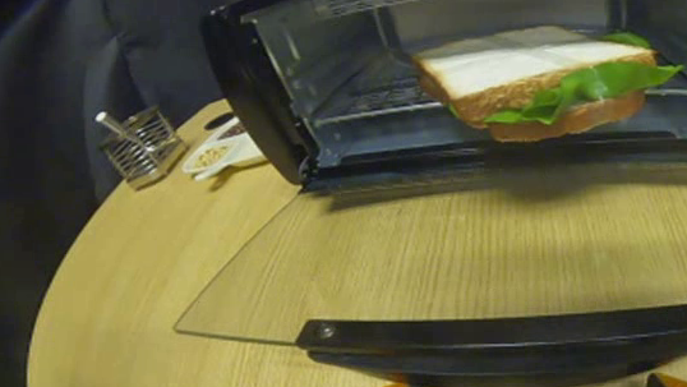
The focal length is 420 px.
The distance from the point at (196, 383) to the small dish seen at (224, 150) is 14.6 inches.
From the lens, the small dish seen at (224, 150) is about 22.1 inches away.
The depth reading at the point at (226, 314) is 11.6 inches.
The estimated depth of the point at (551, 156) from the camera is 9.8 inches.
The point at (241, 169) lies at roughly 20.2 inches from the camera.
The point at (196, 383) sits 10.2 inches from the camera.
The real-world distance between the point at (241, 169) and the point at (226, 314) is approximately 10.1 inches.
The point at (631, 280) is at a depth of 7.0 inches.
